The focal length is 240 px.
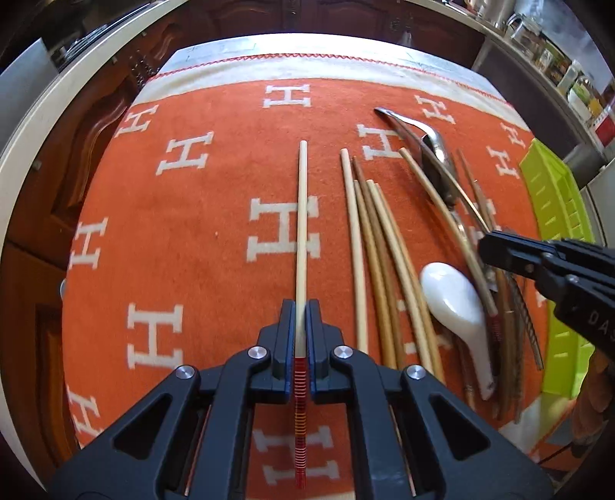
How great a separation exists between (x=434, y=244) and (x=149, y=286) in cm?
20.2

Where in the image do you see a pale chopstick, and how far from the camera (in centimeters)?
(302, 215), 15.4 centimeters

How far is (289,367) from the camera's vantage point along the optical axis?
7.6cm

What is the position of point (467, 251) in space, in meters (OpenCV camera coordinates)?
(0.121, 0.007, 0.141)

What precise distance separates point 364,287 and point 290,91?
0.202 meters

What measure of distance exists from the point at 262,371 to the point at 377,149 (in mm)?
183

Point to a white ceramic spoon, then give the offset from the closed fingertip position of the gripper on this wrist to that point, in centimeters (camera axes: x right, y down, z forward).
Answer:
(457,300), offset (9.9, 0.2, -0.8)

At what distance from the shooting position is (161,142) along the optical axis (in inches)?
7.14

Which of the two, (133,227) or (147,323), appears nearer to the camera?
(147,323)

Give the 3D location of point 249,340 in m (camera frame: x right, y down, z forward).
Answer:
(-0.030, 0.057, 0.126)

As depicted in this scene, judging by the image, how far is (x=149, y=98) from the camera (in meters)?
0.211

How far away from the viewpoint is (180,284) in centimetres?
13.6

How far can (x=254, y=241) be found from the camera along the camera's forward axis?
14.9cm

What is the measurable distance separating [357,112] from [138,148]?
0.218 m

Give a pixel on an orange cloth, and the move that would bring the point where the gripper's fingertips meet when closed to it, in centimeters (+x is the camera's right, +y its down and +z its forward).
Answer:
(200, 231), offset (-6.8, -4.2, 1.9)

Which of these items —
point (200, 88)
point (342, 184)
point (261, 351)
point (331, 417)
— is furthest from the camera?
point (200, 88)

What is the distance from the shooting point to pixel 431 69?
0.273 m

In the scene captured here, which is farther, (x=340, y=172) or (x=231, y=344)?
(x=340, y=172)

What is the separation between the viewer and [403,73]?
24.7cm

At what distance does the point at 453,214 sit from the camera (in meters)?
0.160
